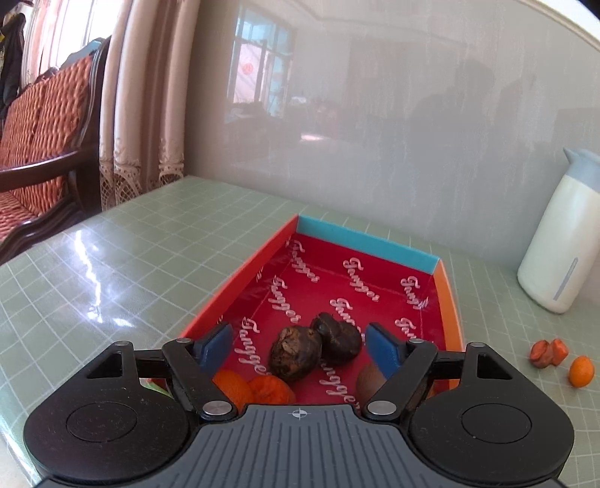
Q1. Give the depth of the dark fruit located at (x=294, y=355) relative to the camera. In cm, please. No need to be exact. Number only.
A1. 17

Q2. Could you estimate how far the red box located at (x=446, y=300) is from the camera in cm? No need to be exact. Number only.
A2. 23

